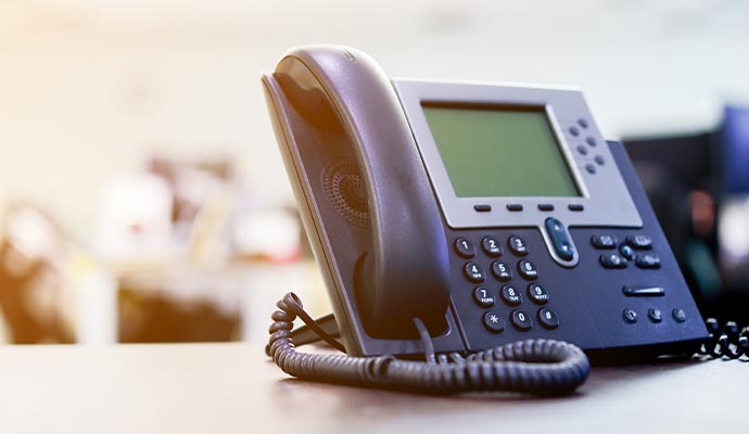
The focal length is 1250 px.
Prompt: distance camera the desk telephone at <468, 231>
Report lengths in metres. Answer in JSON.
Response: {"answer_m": 0.745}

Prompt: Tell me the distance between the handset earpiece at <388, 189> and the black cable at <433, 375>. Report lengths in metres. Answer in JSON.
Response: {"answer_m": 0.117}

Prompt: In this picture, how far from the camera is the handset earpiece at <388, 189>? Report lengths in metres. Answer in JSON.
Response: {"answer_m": 0.686}

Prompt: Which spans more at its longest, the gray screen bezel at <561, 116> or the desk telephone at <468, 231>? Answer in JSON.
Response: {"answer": "desk telephone"}

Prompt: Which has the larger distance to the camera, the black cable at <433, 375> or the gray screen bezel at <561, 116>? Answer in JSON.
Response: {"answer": "gray screen bezel"}

